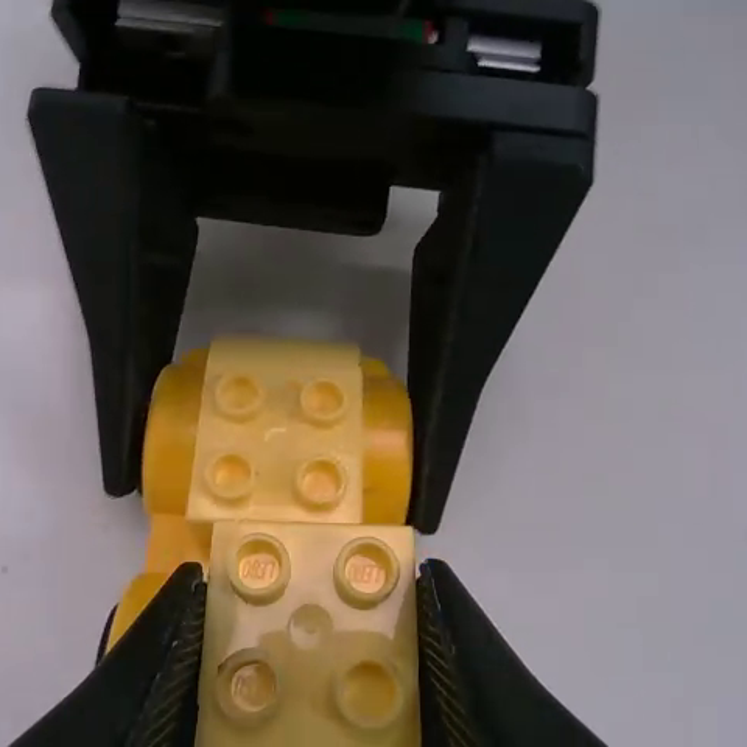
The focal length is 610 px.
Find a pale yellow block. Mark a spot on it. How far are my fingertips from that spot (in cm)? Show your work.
Where the fingertips would meet: at (301, 599), depth ≈ 9.5 cm
Pale yellow block: at (279, 444), depth ≈ 11.5 cm
Forward = object depth - fingertip depth = 11.5 - 9.5 = 2.0 cm
Right of the fingertips ≈ -0.4 cm
Down from the fingertips ≈ -2.2 cm
Straight-line distance = sqrt(forward^2 + right^2 + down^2) = sqrt(2.0^2 + (-0.4)^2 + (-2.2)^2) = 3.0 cm
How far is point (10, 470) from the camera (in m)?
0.150
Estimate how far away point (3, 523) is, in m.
0.144
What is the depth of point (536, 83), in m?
0.103
